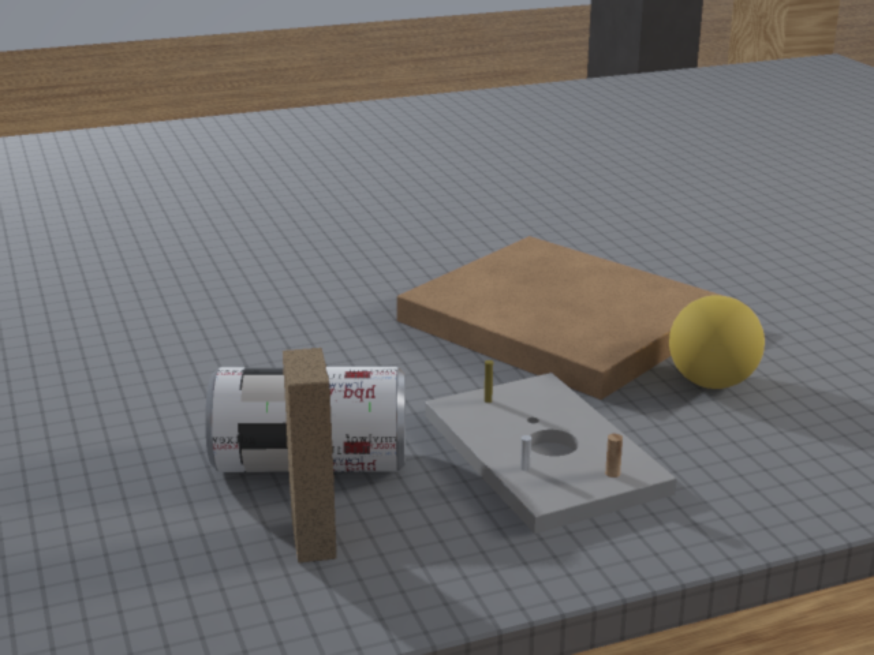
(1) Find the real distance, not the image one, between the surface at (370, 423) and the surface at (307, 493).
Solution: 8 cm.
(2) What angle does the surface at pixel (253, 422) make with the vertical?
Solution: 27 degrees.
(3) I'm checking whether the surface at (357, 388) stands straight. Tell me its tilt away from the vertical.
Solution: 66 degrees.
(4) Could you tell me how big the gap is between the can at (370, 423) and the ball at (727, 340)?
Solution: 20 cm.
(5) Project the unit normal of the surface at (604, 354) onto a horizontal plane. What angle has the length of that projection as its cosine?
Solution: 90 degrees.
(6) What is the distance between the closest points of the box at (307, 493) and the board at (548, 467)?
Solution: 10 cm.
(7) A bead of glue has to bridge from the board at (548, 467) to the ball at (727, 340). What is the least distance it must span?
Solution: 8 cm.
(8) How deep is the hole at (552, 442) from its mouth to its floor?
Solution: 1 cm.
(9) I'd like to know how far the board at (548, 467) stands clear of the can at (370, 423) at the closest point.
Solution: 3 cm.
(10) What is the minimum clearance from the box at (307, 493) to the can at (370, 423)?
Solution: 3 cm.
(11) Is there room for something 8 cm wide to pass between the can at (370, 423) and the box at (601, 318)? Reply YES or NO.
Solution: YES.
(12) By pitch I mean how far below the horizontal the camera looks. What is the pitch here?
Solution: 26 degrees.
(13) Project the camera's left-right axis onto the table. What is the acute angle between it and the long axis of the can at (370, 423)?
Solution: 1 degree.
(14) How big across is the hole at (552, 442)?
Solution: 3 cm.
